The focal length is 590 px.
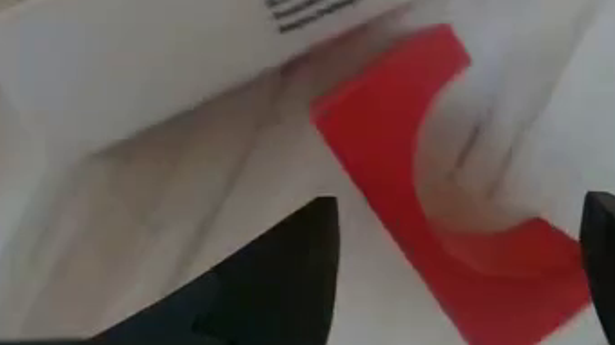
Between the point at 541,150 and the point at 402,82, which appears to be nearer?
the point at 402,82

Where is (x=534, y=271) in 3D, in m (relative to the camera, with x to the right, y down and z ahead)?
(0.044, 0.019, 0.111)

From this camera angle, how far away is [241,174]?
0.134 metres

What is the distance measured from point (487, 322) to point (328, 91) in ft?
0.193

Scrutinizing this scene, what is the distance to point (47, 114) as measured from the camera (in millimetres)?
116

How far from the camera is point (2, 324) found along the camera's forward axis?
0.138 metres

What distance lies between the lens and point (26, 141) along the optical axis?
131 millimetres

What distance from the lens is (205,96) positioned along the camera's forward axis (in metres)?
0.116

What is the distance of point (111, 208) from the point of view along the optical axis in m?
0.134

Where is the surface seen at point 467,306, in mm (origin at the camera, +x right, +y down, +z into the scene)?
(30, 25, 110)

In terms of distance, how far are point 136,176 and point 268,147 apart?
28 millimetres

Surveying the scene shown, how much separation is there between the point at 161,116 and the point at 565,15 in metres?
0.092

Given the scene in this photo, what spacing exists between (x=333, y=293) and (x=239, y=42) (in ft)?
0.164

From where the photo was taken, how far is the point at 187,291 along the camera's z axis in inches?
2.92

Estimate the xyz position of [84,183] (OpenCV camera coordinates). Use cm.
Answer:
(-4.6, 0.2, 13.3)

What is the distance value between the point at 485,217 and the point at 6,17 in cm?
10.6

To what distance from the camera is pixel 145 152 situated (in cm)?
13.2

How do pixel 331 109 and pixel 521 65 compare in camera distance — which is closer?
pixel 331 109

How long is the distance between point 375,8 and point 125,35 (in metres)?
0.047

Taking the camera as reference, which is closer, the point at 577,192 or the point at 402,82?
the point at 402,82

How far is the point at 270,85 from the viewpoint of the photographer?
0.428 feet
